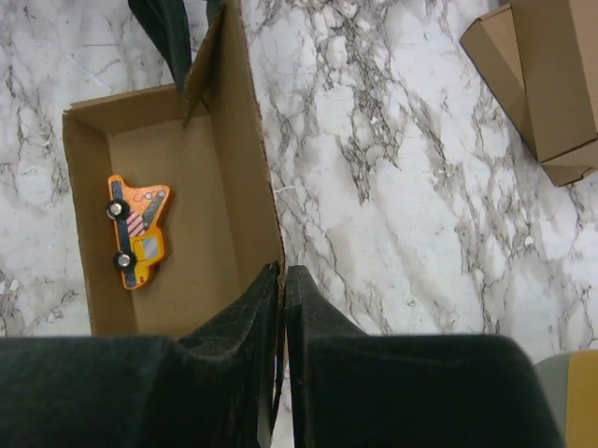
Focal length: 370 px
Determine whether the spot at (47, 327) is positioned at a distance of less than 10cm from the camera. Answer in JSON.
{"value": false}
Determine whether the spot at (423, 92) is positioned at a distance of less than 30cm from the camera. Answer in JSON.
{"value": false}
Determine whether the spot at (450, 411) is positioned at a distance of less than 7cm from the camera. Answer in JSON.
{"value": true}
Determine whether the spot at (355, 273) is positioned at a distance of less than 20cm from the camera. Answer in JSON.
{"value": false}
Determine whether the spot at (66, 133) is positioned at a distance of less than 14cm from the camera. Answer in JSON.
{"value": false}
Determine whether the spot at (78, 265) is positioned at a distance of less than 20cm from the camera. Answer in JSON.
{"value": false}
